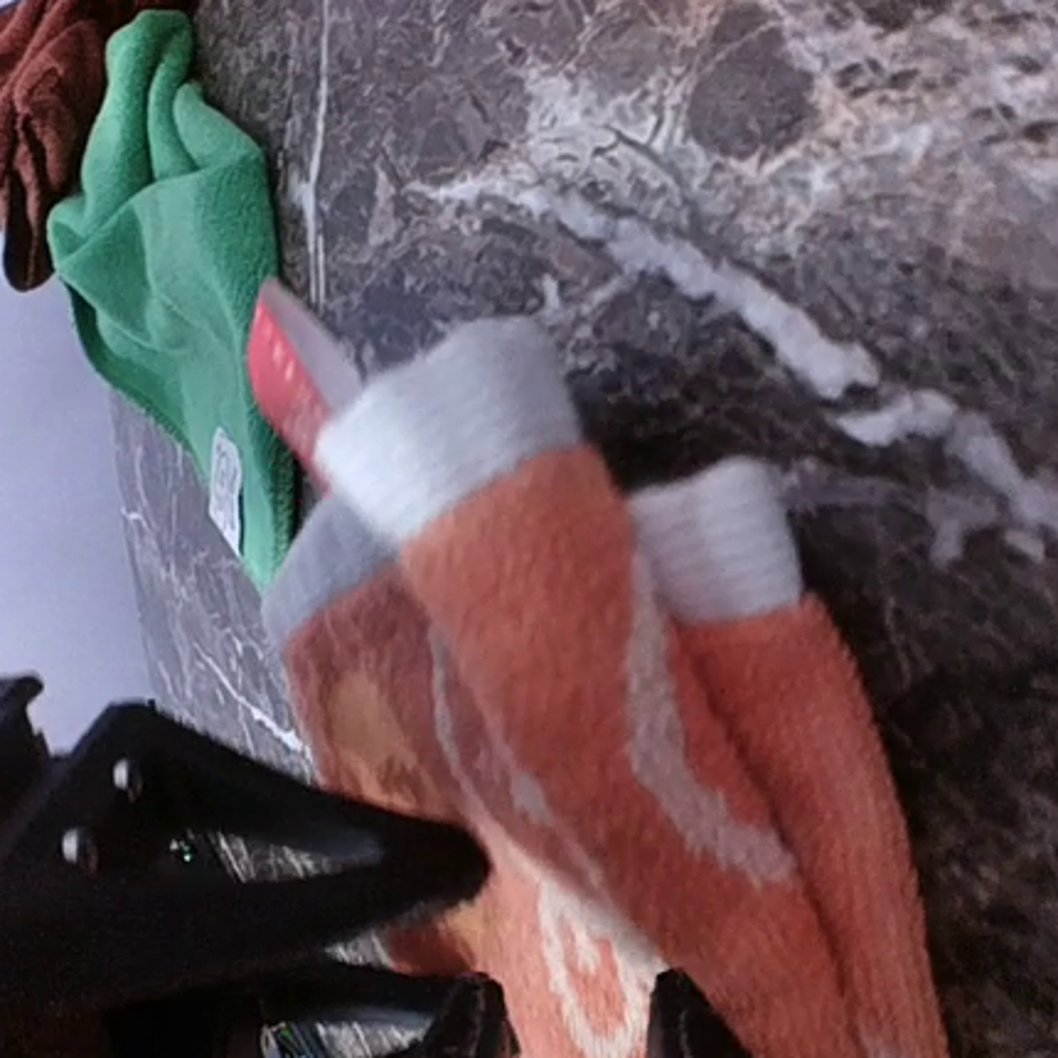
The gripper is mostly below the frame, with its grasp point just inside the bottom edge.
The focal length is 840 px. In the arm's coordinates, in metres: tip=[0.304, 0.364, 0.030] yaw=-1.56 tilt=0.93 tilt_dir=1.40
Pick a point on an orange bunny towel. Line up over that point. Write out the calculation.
Orange bunny towel: at (672, 813)
Where the gripper would land: (601, 995)
Gap right in the image ~ 0.014 m
Gap up in the image ~ 0.037 m
Image right, in the arm's axes = (cos(yaw), sin(yaw)) = (cos(-1.56), sin(-1.56)) = (0.011, -1.000)
Image up, in the arm's axes = (-sin(yaw), cos(yaw)) = (1.000, 0.011)
Move = gap right * image right + gap up * image up = 0.014 * (0.011, -1.000) + 0.037 * (1.000, 0.011) = (0.037, -0.014) m
New position = tip + move = (0.304, 0.364) + (0.037, -0.014) = (0.341, 0.350) m
Distance to move = sqrt(0.037**2 + (-0.014)**2) = 0.040 m
Lined up before moving (within 0.02 m)? 0.040 >= 0.02, so no
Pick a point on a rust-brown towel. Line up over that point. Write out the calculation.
Rust-brown towel: at (20, 97)
Where the gripper would land: (601, 995)
Gap right in the image ~ -0.270 m
Gap up in the image ~ 0.180 m
Image right, in the arm's axes = (cos(yaw), sin(yaw)) = (cos(-1.56), sin(-1.56)) = (0.011, -1.000)
Image up, in the arm's axes = (-sin(yaw), cos(yaw)) = (1.000, 0.011)
Move = gap right * image right + gap up * image up = -0.270 * (0.011, -1.000) + 0.180 * (1.000, 0.011) = (0.177, 0.272) m
New position = tip + move = (0.304, 0.364) + (0.177, 0.272) = (0.481, 0.636) m
Distance to move = sqrt(0.177**2 + 0.272**2) = 0.325 m
Lined up before moving (within 0.02 m)? 0.325 >= 0.02, so no
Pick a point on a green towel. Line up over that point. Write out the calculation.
Green towel: at (163, 239)
Where the gripper would land: (601, 995)
Gap right in the image ~ -0.192 m
Gap up in the image ~ 0.110 m
Image right, in the arm's axes = (cos(yaw), sin(yaw)) = (cos(-1.56), sin(-1.56)) = (0.011, -1.000)
Image up, in the arm's axes = (-sin(yaw), cos(yaw)) = (1.000, 0.011)
Move = gap right * image right + gap up * image up = -0.192 * (0.011, -1.000) + 0.110 * (1.000, 0.011) = (0.108, 0.193) m
New position = tip + move = (0.304, 0.364) + (0.108, 0.193) = (0.412, 0.557) m
Distance to move = sqrt(0.108**2 + 0.193**2) = 0.221 m
Lined up before moving (within 0.02 m)? 0.221 >= 0.02, so no
